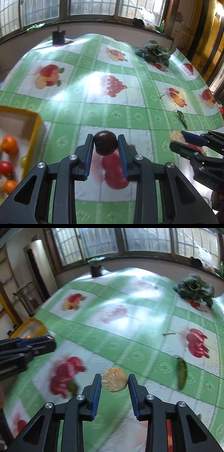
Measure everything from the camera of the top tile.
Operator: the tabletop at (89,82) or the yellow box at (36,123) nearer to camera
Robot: The yellow box is closer.
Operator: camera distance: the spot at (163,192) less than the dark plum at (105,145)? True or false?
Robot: True.
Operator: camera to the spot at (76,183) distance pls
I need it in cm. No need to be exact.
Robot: The spot at (76,183) sits about 13 cm away.
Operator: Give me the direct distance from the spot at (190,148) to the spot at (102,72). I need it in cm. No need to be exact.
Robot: ~30 cm
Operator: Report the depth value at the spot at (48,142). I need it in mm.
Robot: Depth: 164 mm.
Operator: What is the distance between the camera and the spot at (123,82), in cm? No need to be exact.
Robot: 30 cm or so.
